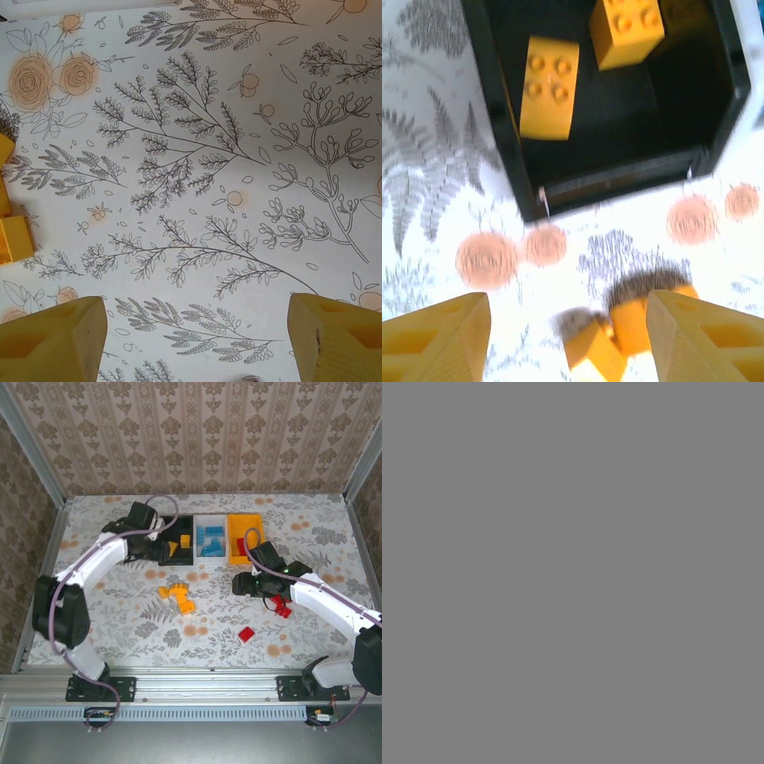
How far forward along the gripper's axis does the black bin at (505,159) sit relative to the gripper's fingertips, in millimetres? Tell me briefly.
Close to 59mm.

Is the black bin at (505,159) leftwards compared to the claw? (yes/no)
yes

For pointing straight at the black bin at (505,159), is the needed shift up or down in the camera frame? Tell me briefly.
Up, in its own frame.

